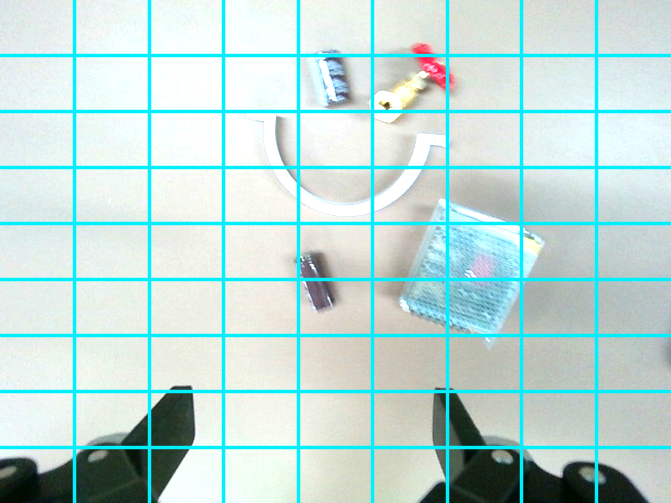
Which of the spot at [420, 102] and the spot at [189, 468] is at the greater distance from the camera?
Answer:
The spot at [189, 468]
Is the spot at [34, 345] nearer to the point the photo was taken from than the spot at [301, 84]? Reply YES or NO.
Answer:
NO
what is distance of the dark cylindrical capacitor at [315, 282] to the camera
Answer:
About 45.5 cm
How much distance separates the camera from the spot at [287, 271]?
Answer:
About 47.0 cm
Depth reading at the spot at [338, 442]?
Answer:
About 53.4 cm
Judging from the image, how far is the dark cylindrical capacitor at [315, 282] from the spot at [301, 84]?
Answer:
About 20.9 cm
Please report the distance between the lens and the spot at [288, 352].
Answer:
About 50.0 cm
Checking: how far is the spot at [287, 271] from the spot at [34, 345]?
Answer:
About 35.3 cm
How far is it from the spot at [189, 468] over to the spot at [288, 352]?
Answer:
About 24.0 cm
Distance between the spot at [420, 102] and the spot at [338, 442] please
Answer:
About 42.9 cm
